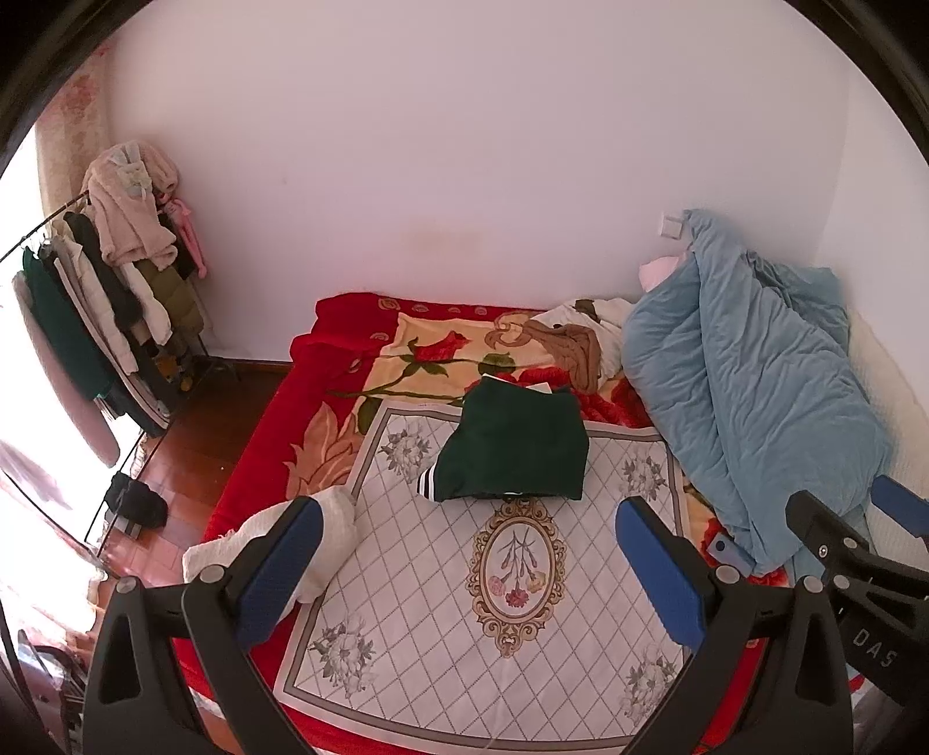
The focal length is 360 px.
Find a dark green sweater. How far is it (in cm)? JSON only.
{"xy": [514, 444], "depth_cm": 68.0}
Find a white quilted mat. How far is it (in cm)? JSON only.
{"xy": [406, 581], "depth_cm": 60.9}
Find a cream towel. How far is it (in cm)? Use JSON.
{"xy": [334, 534], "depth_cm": 57.7}
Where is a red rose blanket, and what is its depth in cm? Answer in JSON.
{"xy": [429, 348], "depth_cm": 103.5}
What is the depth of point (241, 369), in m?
1.660
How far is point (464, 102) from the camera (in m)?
0.756
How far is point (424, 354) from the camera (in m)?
1.010
